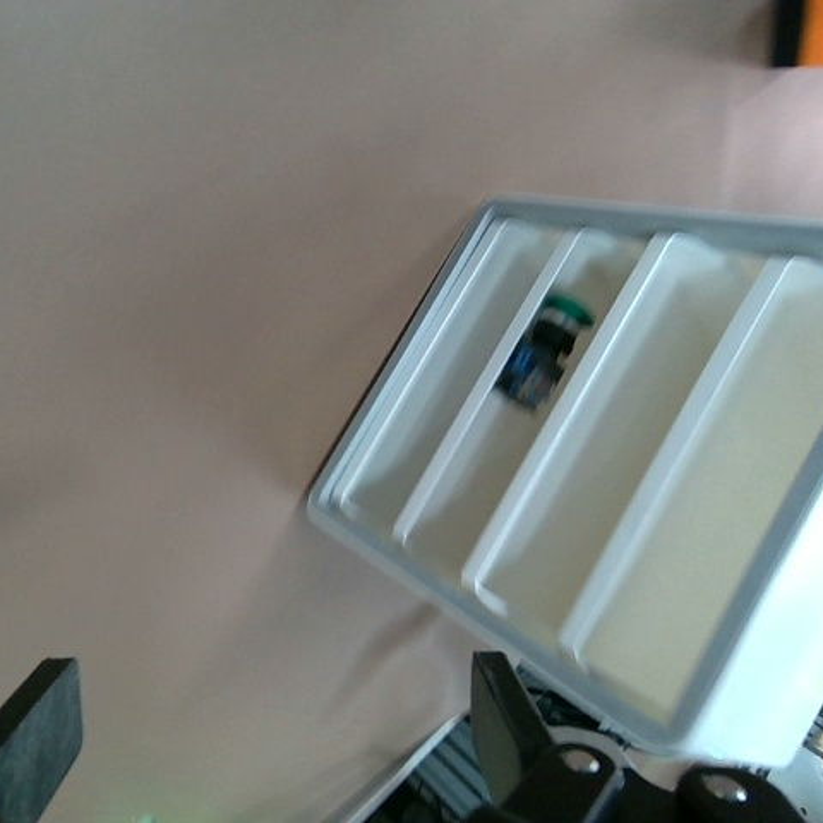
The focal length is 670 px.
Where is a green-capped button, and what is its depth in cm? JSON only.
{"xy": [544, 350], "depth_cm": 44.5}
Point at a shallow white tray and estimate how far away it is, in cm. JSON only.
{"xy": [487, 384], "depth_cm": 45.4}
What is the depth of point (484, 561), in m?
0.41
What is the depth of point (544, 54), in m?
0.51
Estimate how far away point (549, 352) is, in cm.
44.4
